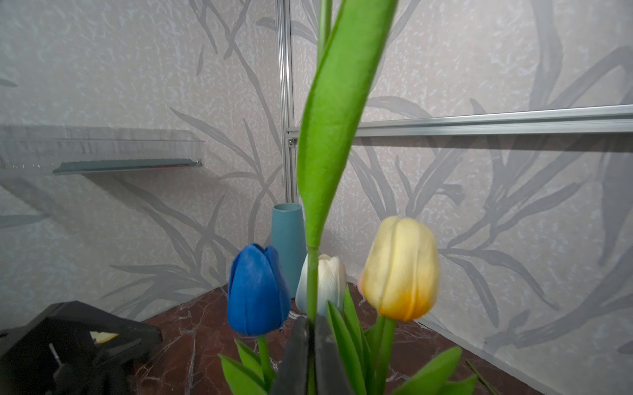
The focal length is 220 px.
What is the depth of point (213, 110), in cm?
61.0
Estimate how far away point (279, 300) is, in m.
0.112
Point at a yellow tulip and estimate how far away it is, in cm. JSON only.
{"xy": [401, 270], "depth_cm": 9.6}
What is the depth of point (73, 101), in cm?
44.2
